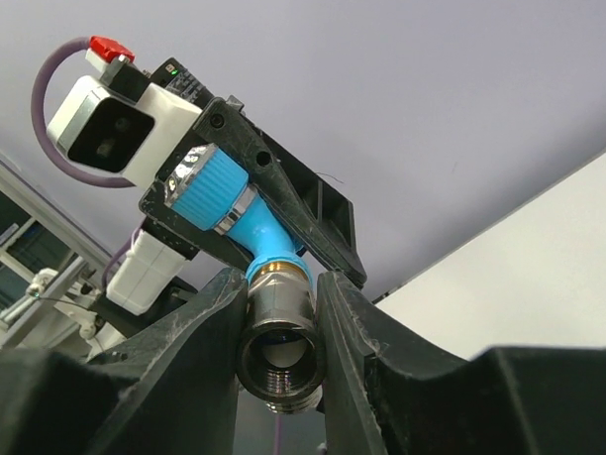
what depth is the surface at (x=377, y=138) at
Report lengths in millimeters.
Answer: 712 mm
what depth is the surface at (x=320, y=193) at
Report lengths in millimeters.
Answer: 238 mm
what depth is the surface at (x=162, y=178) at
Report lengths in millimeters.
Answer: 244 mm
what depth is the surface at (x=600, y=242) at
Report lengths in millimeters.
Answer: 614 mm
what depth is the surface at (x=262, y=268) at
Report lengths in millimeters.
Answer: 151 mm
what depth is the surface at (x=191, y=342) at
Report lengths in millimeters.
Answer: 82 mm
